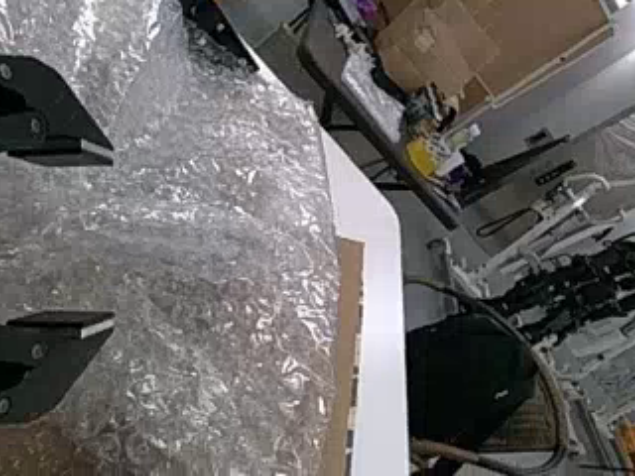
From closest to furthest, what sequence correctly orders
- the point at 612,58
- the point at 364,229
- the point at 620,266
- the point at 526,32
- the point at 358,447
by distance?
1. the point at 358,447
2. the point at 364,229
3. the point at 620,266
4. the point at 526,32
5. the point at 612,58

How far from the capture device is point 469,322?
51.56 inches

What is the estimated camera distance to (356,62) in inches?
51.84

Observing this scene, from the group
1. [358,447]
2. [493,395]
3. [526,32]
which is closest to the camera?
[358,447]

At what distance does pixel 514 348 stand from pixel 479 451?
310 mm

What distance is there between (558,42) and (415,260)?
1771mm

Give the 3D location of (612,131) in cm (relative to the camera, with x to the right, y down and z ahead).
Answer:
(269.6, -97.6, 408.3)

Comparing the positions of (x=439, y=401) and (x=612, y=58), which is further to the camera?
(x=612, y=58)

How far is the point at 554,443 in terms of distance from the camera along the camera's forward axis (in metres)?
1.200

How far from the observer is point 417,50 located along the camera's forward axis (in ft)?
5.110

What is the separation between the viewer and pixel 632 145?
4151 millimetres

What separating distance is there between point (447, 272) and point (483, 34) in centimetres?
208.0

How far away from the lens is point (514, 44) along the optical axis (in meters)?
3.024

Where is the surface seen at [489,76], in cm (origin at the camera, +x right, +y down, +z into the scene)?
(123.4, -117.0, 316.8)

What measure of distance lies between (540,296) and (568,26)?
70.80 inches

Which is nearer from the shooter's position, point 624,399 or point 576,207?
point 576,207

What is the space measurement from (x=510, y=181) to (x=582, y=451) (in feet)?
8.191

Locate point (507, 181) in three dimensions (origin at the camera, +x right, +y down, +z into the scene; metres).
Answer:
(1.833, -0.551, 4.287)

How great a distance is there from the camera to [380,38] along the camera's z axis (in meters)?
1.621

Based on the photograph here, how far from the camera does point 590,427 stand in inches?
177.32

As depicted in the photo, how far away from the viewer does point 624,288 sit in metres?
2.633

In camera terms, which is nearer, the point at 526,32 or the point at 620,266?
the point at 620,266

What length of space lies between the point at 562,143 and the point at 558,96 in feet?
1.762
